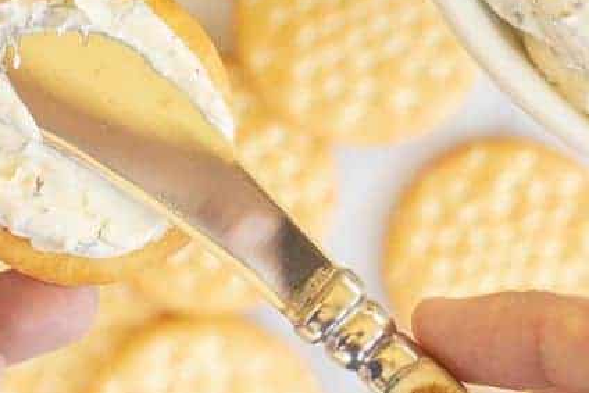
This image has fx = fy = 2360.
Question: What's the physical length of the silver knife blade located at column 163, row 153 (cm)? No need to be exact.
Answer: Best guess, 6 centimeters.

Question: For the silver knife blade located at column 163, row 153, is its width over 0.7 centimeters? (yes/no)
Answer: yes

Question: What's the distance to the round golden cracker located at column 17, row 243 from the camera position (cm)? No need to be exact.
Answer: The round golden cracker located at column 17, row 243 sits about 37 centimeters away.

